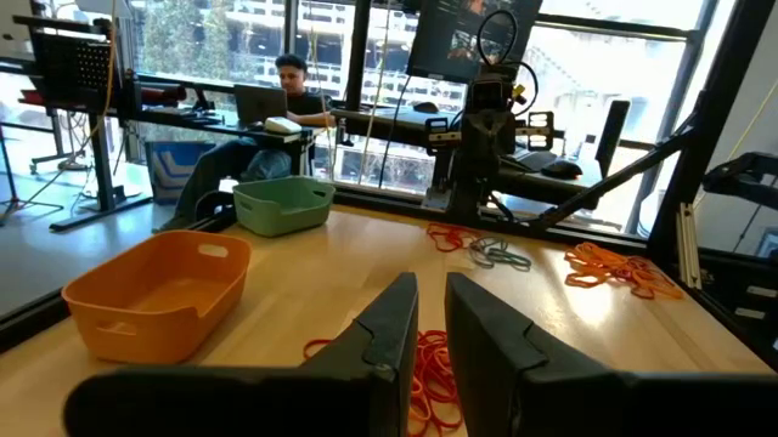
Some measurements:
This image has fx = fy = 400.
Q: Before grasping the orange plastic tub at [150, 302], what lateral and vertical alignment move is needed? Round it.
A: 25 cm to the left, 15 cm down.
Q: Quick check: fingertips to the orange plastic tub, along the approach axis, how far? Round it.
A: ~24 cm.
